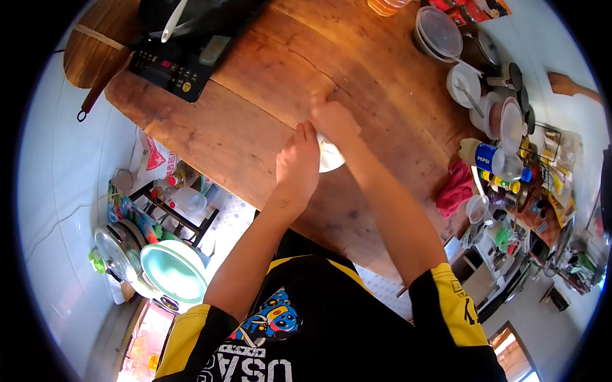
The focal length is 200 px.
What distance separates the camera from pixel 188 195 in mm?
845

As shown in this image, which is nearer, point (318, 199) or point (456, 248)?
point (318, 199)

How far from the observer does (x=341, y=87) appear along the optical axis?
39.0 centimetres

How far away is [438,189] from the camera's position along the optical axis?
52.1 cm

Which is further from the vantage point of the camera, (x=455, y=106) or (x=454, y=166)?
(x=454, y=166)

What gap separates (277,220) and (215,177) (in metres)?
0.257

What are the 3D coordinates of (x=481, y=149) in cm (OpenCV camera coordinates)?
(43.3, -12.0, 37.6)

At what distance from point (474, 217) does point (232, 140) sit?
2.829ft

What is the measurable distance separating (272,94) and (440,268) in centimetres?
44.2

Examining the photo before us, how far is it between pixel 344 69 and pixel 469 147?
0.400m

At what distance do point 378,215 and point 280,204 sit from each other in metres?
0.146

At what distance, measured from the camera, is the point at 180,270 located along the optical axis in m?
0.784

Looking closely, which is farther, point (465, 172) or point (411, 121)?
point (465, 172)

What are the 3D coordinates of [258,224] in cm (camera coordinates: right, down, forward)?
(-9.0, 4.4, 28.7)

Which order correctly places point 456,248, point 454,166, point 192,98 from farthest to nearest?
1. point 456,248
2. point 454,166
3. point 192,98

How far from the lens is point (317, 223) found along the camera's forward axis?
1.691 ft

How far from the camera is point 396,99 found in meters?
0.408

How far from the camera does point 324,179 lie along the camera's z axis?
48.4 centimetres

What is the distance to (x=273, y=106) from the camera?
1.286 ft

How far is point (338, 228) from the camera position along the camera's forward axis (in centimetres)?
53.4

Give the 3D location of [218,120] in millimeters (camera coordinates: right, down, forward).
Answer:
(-230, -174, 391)

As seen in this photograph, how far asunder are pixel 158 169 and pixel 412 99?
0.995 meters

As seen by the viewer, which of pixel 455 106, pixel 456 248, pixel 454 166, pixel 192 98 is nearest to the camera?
pixel 192 98
